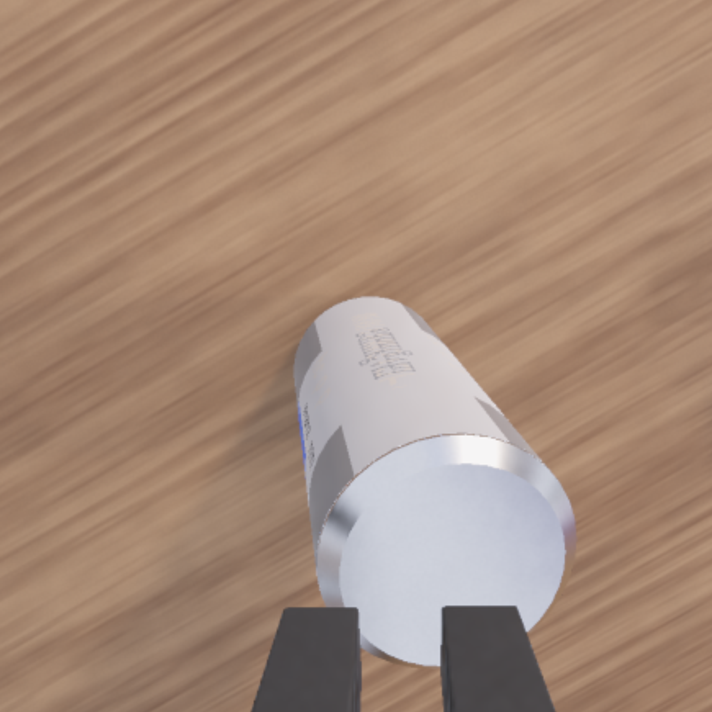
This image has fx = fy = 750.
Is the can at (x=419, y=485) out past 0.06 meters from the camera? Yes.
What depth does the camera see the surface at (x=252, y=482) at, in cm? Approx. 28.1 centimeters.
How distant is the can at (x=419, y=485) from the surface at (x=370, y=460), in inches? Approx. 0.4 inches.
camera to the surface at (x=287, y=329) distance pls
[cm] Approx. 26.6 centimeters.
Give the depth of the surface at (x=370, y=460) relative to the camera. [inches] Approx. 5.6 inches.
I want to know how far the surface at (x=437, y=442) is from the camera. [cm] Approx. 14.1 centimeters.
